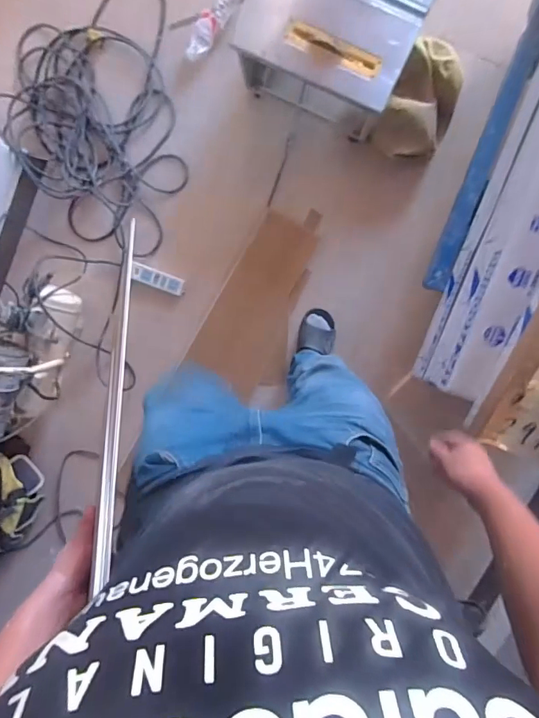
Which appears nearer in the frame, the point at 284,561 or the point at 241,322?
the point at 284,561

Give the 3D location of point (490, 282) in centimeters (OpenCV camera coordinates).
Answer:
(47.0, -16.3, 94.7)

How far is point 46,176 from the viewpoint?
53.57 inches

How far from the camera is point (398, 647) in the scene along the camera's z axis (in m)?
0.214

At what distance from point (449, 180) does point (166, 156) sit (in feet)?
3.095

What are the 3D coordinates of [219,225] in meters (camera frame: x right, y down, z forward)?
(-0.161, -0.432, 1.414)

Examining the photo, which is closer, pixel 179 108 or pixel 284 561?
pixel 284 561

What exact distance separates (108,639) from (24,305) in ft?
3.882

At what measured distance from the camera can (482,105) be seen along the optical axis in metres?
1.386

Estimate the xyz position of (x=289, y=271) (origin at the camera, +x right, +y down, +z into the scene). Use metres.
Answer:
(0.069, -0.314, 1.578)

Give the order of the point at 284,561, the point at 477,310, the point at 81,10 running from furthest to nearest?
1. the point at 81,10
2. the point at 477,310
3. the point at 284,561

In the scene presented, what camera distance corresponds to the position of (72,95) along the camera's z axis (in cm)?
136.1

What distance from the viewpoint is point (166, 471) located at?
592mm

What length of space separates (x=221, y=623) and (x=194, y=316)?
128.4cm

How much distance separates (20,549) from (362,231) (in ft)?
5.560

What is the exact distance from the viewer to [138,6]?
133.1 cm

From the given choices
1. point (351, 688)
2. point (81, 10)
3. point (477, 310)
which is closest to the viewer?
point (351, 688)

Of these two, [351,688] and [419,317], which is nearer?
[351,688]

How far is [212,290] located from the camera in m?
1.452

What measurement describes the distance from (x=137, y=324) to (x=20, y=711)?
1318 mm

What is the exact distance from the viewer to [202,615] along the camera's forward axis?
247 mm

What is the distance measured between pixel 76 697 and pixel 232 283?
1.461 metres

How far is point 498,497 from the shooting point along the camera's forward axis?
1.822ft
